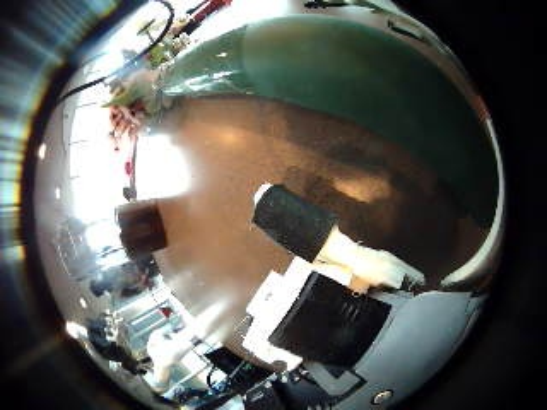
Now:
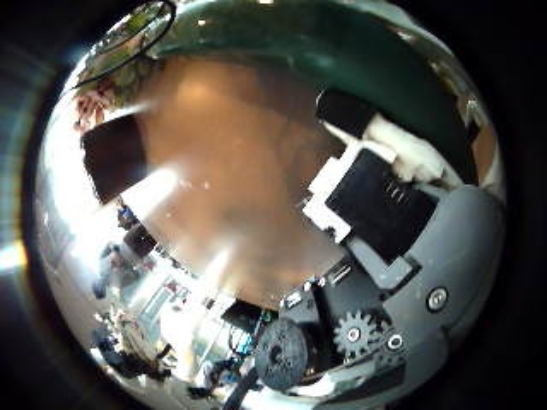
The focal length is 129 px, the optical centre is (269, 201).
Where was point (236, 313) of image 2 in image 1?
[220, 356]
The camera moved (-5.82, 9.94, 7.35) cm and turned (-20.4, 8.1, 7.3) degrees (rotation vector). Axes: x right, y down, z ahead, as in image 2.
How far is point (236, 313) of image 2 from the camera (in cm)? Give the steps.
Same point in image 1: (220, 356)
Lens distortion: too large to triangulate
Depth by eye ≈ 43.4 cm
